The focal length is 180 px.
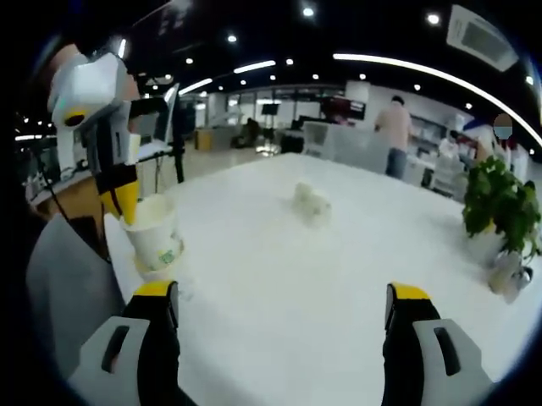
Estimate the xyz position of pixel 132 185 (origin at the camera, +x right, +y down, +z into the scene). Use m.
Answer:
(-0.153, -0.021, 0.141)

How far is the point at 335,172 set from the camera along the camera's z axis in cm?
89.7

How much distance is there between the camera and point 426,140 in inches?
128.08

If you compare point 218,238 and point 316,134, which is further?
point 316,134

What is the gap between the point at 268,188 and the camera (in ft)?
2.069

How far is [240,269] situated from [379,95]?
213.01 inches

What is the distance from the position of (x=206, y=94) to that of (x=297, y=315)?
6.746 m

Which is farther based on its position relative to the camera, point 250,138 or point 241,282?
point 250,138

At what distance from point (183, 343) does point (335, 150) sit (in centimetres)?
122.3

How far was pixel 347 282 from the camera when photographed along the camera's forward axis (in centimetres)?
27.0

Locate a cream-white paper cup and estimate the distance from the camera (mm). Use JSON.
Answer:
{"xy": [153, 233], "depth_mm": 143}

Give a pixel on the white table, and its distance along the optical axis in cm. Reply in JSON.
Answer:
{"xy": [338, 279], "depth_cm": 27.9}

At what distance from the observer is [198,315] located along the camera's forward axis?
0.198m

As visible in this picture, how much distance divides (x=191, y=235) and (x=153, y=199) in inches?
8.25

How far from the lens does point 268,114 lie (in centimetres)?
448.8

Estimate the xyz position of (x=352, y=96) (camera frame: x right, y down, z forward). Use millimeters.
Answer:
(2088, -3152, 4138)

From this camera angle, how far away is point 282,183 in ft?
2.231

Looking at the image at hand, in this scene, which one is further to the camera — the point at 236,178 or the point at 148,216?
the point at 236,178

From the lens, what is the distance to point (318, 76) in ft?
14.494
